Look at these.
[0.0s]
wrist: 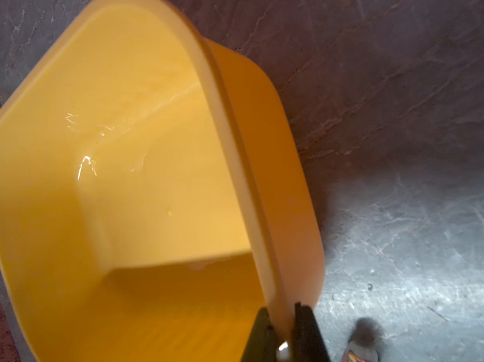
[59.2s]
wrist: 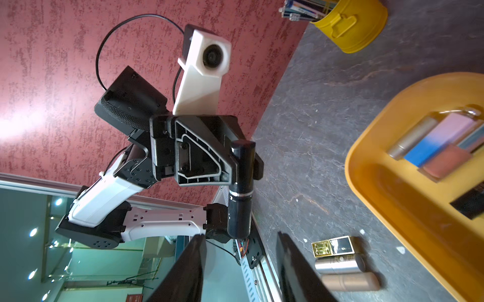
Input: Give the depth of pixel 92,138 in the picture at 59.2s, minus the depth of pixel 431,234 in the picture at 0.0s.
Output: 48.2cm
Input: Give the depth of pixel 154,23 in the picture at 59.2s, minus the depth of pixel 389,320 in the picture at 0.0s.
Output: 36.4cm
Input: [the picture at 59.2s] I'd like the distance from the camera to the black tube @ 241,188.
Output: About 12.7cm
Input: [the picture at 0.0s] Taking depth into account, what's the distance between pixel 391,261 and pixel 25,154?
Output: About 26.3cm
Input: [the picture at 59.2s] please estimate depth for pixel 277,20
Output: About 58.5cm
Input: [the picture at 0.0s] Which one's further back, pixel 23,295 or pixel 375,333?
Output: Pixel 23,295
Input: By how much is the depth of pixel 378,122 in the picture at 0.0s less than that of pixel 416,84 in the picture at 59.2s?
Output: 8.5cm
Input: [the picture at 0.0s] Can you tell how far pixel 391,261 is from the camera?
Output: About 13.2cm
